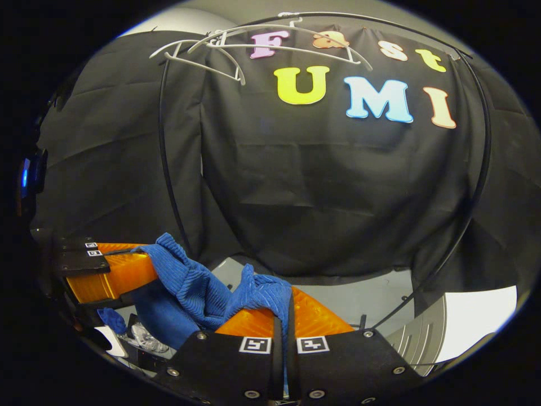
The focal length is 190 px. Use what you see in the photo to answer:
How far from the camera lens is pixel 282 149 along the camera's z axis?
87.9 centimetres

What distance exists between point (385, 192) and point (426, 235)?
454 mm

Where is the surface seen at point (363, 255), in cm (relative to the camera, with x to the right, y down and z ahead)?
(52.8, 33.9, 90.1)

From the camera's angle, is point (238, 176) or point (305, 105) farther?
point (238, 176)

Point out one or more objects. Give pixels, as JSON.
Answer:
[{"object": "pale ribbed wall", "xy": [418, 339]}, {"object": "garment", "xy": [193, 282]}, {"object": "black tube rack", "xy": [165, 170]}]

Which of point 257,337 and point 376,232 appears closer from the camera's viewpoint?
point 257,337

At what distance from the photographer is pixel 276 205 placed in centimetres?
94.1

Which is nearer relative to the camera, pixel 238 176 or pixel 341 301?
pixel 341 301

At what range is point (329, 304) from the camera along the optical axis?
0.740m

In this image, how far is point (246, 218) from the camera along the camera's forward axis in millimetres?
996

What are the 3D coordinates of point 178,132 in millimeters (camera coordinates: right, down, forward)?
(-516, -452, 858)

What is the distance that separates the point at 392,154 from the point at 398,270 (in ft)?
2.628

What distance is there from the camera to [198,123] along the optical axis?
3.214ft

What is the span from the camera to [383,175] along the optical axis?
736 mm

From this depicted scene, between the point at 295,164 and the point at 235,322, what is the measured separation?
857mm

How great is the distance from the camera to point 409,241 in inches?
32.46

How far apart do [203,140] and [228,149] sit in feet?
0.661

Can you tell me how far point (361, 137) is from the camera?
73.5 centimetres
